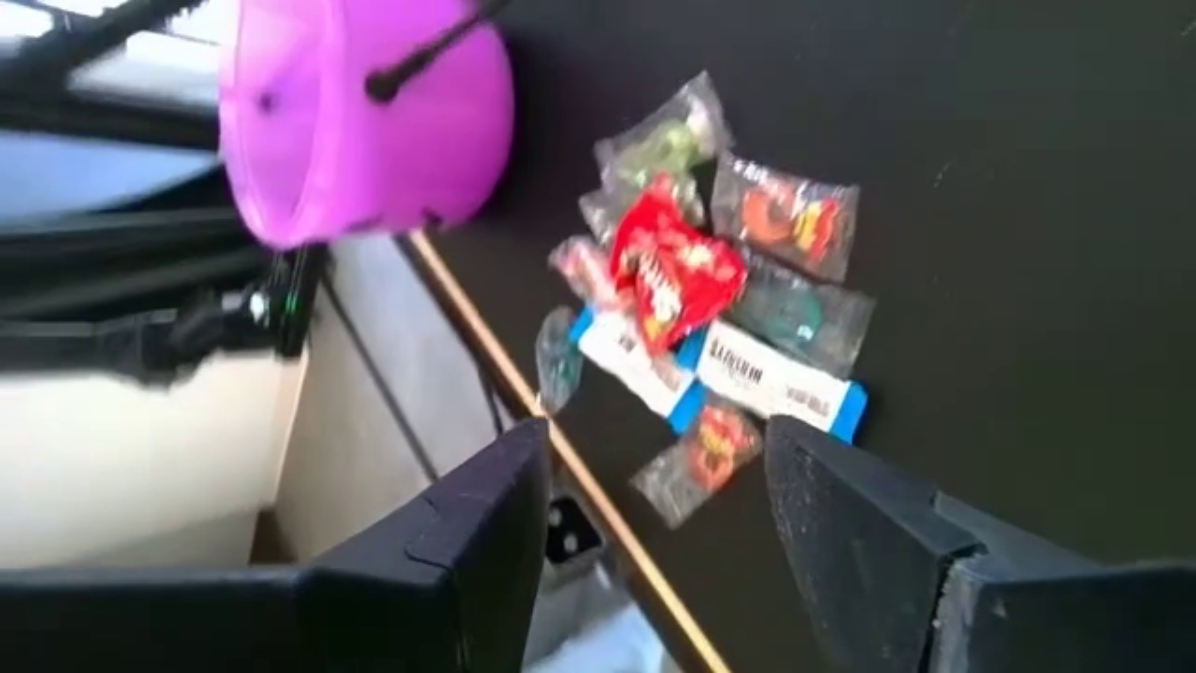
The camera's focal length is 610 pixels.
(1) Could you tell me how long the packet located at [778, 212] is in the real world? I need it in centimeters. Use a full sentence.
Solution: Physically, the packet located at [778, 212] is about 6.8 cm in length.
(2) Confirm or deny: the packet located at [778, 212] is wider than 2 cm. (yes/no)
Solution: yes
